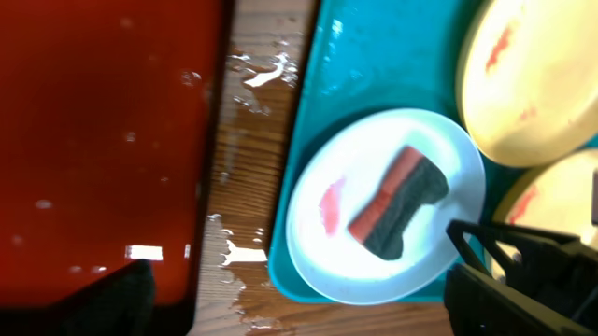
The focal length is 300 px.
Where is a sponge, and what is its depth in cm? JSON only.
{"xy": [414, 186], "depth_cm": 24.8}
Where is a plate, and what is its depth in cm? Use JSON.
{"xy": [358, 279], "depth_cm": 29.8}
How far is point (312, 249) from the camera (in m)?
0.273
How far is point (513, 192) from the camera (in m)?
0.305
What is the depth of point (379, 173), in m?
0.265
